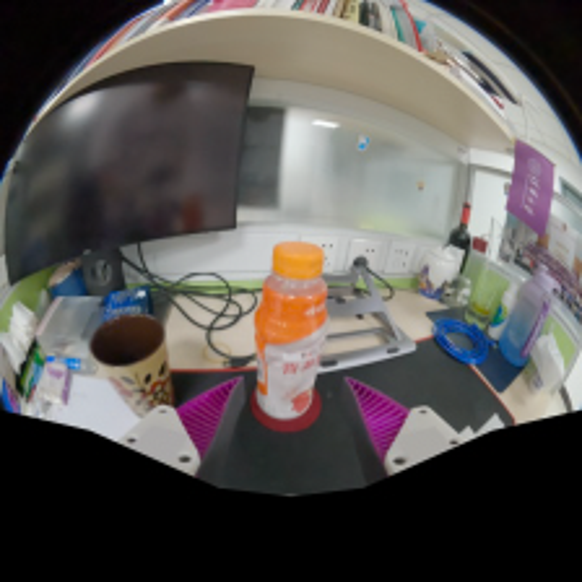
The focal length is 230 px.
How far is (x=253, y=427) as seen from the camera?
0.223 meters

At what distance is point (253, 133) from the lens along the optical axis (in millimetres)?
361

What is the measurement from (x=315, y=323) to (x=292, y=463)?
156mm

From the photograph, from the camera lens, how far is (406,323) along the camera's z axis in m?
0.434

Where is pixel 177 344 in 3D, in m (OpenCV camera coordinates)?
(-0.187, 0.089, 0.331)

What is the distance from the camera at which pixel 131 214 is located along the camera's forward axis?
0.274 meters

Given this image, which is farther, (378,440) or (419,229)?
(419,229)

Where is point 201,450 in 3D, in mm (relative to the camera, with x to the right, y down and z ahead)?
(-36, 64, 67)

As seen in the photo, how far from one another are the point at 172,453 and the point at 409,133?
646 mm

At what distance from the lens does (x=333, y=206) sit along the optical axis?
47.2 cm

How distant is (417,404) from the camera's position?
0.253 m

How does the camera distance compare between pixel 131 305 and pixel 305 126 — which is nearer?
pixel 131 305

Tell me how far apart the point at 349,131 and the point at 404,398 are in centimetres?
51.1

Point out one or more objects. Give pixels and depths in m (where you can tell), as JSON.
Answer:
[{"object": "orange-capped bottle", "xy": [289, 333], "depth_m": 0.171}, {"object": "brown mug", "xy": [126, 354], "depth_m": 0.210}, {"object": "white desk", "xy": [365, 326], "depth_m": 0.420}, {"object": "large dark monitor", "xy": [144, 162], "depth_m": 0.245}, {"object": "bookshelf", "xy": [391, 22]}]

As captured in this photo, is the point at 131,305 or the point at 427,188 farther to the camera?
the point at 427,188

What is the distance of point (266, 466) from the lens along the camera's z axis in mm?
179

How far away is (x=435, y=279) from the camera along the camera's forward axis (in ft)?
1.571

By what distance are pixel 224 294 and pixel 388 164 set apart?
0.476 metres
